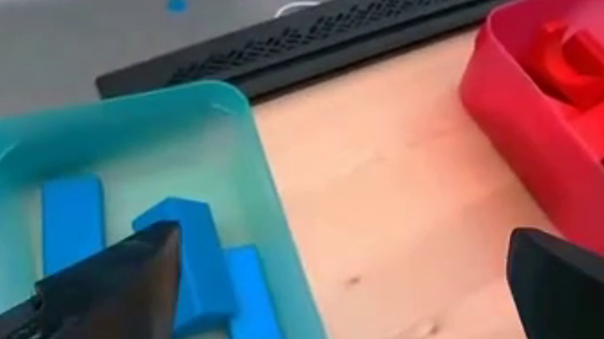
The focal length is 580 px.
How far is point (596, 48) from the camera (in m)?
0.390
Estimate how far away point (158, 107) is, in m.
0.292
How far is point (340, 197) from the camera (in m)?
0.343
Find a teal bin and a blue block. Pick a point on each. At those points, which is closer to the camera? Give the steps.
Teal bin: at (167, 142), depth ≈ 32.4 cm
Blue block: at (253, 327), depth ≈ 28.1 cm
Compare the depths: 28.1 < 32.4
Closer: blue block
